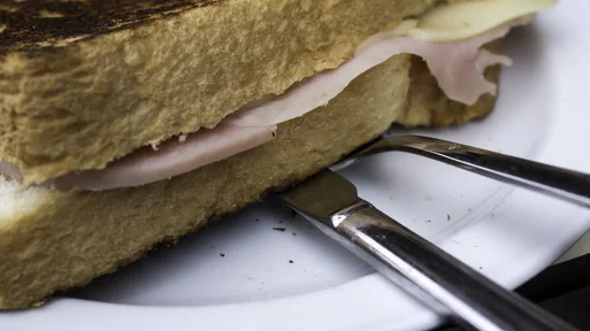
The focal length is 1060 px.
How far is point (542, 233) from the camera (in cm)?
19.5
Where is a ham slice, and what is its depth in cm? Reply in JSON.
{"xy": [286, 107], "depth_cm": 21.7}
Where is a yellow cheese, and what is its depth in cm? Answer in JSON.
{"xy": [482, 13], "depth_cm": 25.1}
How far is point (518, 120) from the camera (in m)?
0.24
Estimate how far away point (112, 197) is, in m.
0.20
